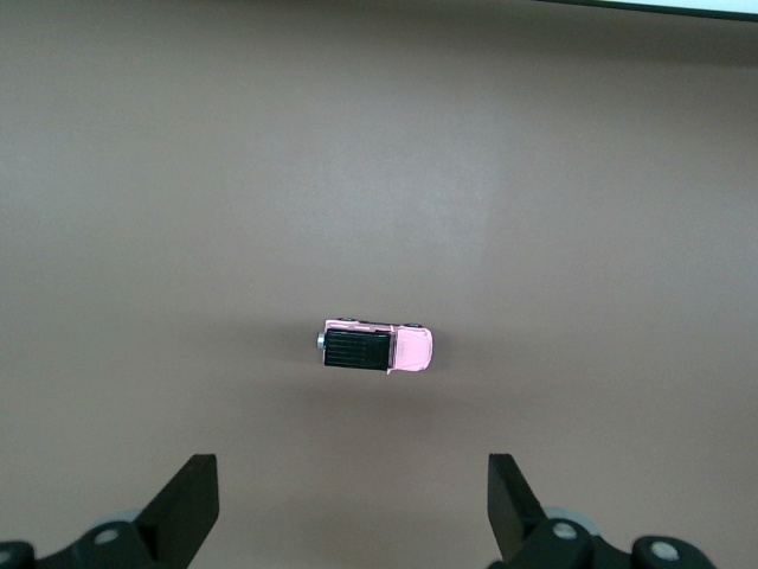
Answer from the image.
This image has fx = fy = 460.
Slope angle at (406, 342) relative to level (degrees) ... 15°
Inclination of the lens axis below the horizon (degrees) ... 86°
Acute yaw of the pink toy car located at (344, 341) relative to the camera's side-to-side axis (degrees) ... 5°
